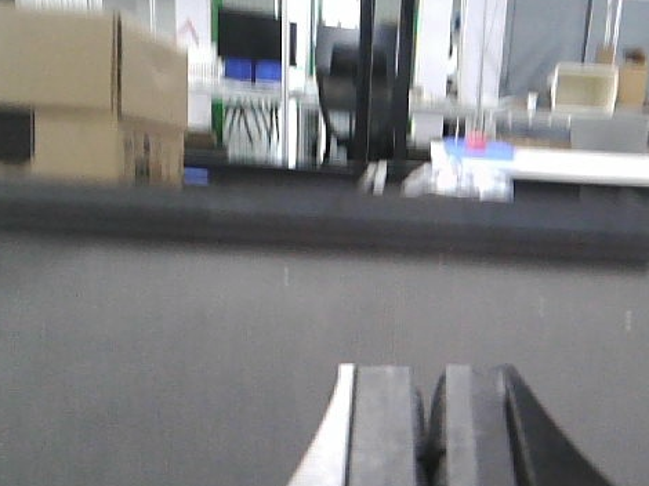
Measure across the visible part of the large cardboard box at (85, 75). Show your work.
Physical size ≈ 21.6 cm
Opposite edges: (79, 178), (90, 14)
Size in pixels = √((90 − 79)² + (178 − 14)²) = 164 px
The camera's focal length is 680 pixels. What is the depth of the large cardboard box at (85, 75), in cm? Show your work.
Depth = focal length × physical size ÷ size in pixels = 680 × 21.6 ÷ 164 = 89.6 cm
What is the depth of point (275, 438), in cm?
48.0
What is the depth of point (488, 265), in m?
0.927
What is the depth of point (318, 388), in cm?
55.8
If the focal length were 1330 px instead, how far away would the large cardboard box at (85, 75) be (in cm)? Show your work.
Depth = focal length × physical size ÷ size in pixels = 1330 × 21.6 ÷ 164 = 175.2 cm
